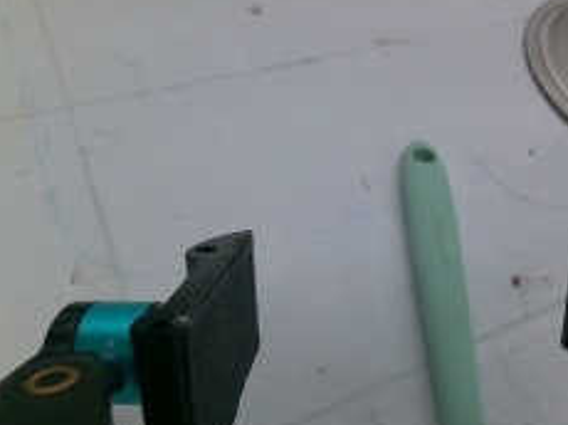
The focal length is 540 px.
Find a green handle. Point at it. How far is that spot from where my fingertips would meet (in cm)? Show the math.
Where the fingertips would meet: at (406, 280), depth ≈ 11.4 cm
Green handle: at (443, 282), depth ≈ 15.5 cm
Ahead = object depth - fingertip depth = 15.5 - 11.4 = 4.1 cm
Right of the fingertips ≈ 1.4 cm
Down from the fingertips ≈ 0.4 cm
Distance = √(ahead² + right² + down²) = √(4.1² + 1.4² + 0.4²) = 4.4 cm
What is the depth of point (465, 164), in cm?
18.9
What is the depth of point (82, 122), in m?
0.176
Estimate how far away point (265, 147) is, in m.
0.181
